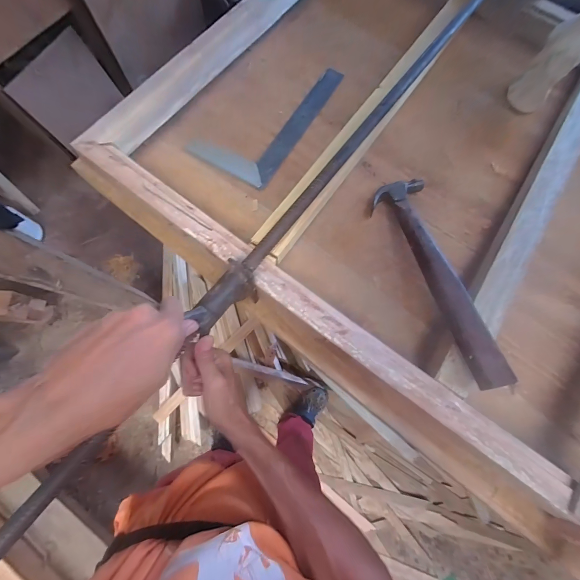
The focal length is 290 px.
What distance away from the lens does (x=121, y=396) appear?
8.20 inches

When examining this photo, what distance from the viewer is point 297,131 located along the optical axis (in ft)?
1.729

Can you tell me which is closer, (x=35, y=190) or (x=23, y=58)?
(x=23, y=58)

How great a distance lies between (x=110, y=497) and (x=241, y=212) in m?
1.512

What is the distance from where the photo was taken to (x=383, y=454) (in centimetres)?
132.6

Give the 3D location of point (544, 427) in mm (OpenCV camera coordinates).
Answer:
(349, 188, 397)

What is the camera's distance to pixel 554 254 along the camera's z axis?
1.583 feet

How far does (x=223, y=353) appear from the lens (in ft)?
1.291

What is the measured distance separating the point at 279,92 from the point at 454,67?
0.367 metres

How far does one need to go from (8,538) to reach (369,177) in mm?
620

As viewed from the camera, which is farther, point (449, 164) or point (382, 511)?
point (382, 511)

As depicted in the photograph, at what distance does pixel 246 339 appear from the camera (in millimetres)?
1268

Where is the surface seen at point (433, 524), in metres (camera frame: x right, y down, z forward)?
(0.648, 1.056, 1.304)

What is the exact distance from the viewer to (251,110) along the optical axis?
53.1cm

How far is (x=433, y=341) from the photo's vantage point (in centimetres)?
42.0

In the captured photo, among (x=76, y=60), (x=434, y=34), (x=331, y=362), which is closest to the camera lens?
(x=331, y=362)

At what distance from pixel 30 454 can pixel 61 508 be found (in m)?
1.121

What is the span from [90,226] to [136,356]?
6.128 ft

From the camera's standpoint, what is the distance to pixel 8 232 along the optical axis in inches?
22.49

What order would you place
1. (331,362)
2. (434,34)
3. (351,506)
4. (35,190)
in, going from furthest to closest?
1. (35,190)
2. (351,506)
3. (434,34)
4. (331,362)

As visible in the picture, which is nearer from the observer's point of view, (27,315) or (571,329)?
(571,329)

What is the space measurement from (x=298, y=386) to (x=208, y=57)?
1.249 meters

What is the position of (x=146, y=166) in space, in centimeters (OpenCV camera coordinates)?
(-24.4, -21.0, 49.2)
